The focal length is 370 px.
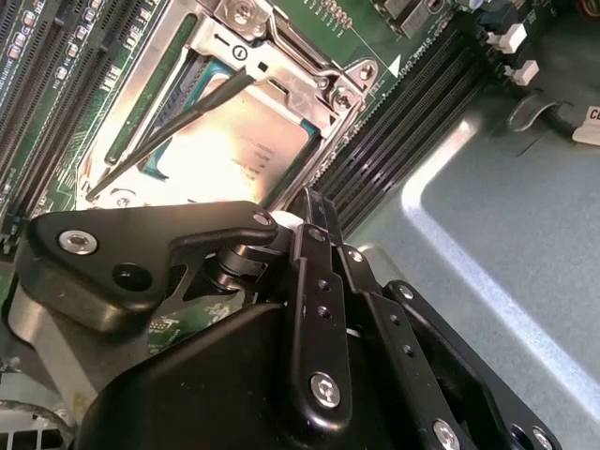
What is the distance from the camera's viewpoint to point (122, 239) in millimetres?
76

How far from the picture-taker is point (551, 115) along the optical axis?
5.86 inches

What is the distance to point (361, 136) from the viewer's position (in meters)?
0.152

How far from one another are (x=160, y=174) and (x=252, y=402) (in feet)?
0.274

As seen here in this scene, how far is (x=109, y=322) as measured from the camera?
6.4 centimetres

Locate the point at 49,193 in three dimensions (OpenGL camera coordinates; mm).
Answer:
(-79, 10, -116)

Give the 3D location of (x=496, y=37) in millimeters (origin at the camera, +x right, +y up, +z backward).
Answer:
(69, 65, -129)

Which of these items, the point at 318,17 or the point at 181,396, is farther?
the point at 318,17

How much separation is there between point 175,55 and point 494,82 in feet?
0.415

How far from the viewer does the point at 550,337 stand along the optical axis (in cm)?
13.0

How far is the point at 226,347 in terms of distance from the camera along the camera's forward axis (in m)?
0.070

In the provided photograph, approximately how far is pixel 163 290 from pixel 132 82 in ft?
0.217

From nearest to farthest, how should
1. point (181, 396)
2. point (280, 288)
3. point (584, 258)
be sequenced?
1. point (181, 396)
2. point (280, 288)
3. point (584, 258)

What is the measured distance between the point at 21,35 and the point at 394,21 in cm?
10.5

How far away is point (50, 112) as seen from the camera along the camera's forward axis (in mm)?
101

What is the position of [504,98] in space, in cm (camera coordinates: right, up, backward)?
(9.1, 5.6, -16.3)

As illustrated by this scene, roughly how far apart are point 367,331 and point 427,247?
0.093 m

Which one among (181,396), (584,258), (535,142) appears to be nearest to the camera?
(181,396)

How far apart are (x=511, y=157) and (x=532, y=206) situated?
25 mm

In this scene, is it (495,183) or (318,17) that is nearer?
(318,17)

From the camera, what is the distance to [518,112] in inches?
6.16

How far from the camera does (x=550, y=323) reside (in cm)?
13.2

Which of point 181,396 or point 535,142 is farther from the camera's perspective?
point 535,142
